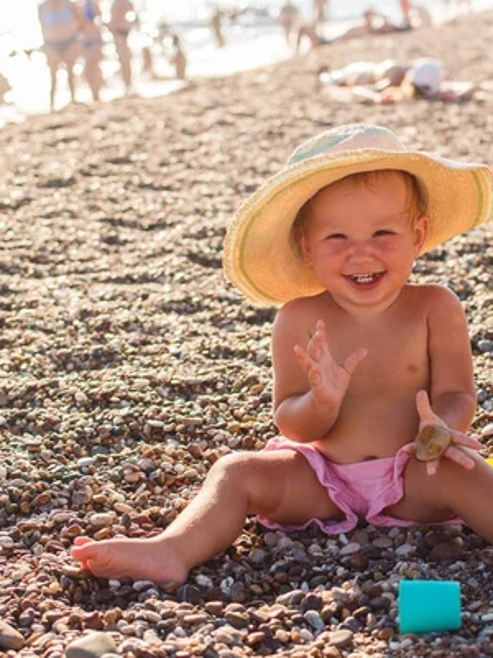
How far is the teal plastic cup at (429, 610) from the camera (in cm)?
248.8
